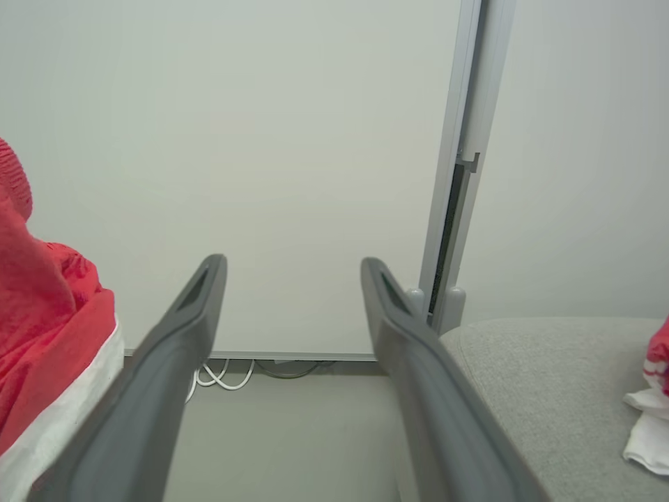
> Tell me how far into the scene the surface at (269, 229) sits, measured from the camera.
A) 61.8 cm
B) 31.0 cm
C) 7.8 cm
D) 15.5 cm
A
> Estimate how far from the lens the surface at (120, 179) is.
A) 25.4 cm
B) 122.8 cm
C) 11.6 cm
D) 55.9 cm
D
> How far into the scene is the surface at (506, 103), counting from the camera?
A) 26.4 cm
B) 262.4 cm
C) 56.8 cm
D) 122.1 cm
C
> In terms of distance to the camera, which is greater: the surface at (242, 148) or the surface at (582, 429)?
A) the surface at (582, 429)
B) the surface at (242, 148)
B
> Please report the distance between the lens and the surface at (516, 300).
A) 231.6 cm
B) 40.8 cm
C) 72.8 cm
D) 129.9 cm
C
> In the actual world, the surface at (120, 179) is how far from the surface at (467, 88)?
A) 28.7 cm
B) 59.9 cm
B
